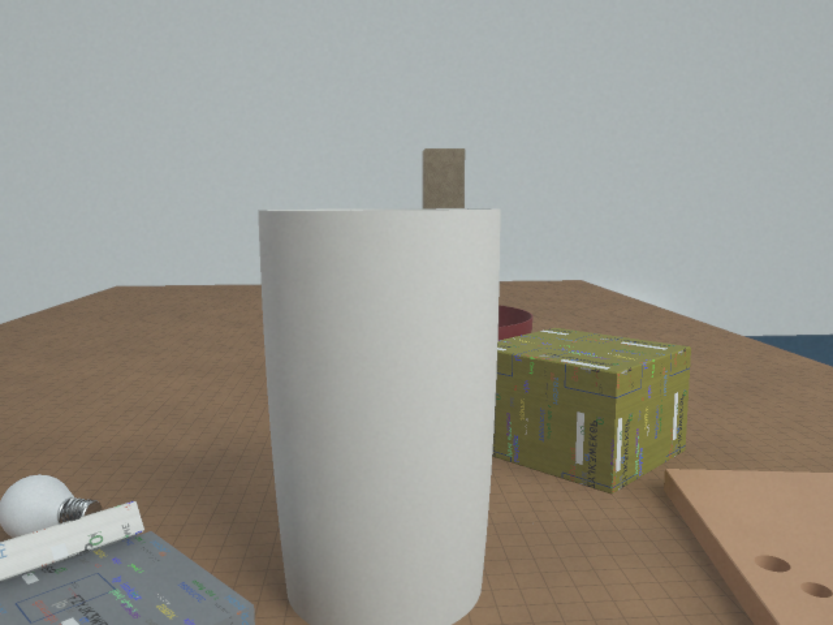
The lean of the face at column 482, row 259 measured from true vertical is 0 deg.
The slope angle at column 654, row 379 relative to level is 90 deg.
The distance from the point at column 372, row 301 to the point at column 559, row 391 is 199 mm.
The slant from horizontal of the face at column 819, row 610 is 0 deg.
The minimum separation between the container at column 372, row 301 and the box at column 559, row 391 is 101 mm.
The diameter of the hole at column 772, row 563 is 13 mm.
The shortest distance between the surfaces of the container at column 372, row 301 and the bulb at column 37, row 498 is 98 mm.
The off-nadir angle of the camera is 81 deg.
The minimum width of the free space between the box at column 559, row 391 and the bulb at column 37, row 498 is 220 mm.
